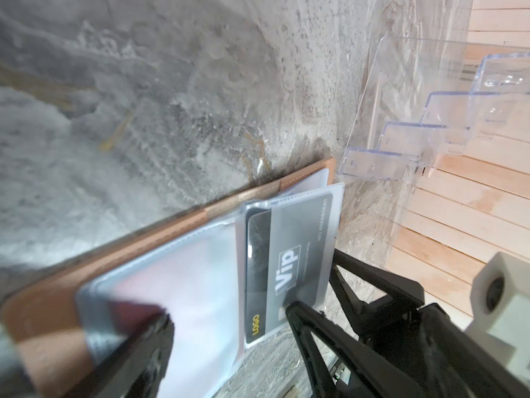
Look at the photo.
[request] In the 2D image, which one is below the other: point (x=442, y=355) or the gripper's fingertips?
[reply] point (x=442, y=355)
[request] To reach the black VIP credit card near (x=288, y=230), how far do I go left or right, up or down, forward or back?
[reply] left: 0.4 centimetres, up: 0.2 centimetres, forward: 4.8 centimetres
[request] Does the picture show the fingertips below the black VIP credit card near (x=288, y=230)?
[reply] yes
